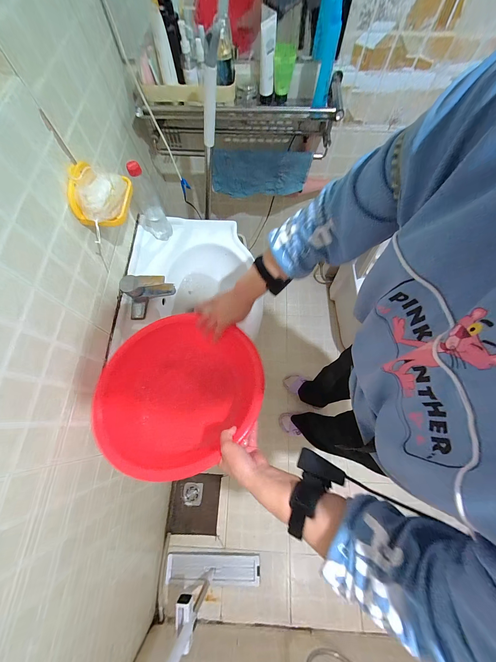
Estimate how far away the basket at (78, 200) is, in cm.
53.4
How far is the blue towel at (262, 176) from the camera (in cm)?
85.9
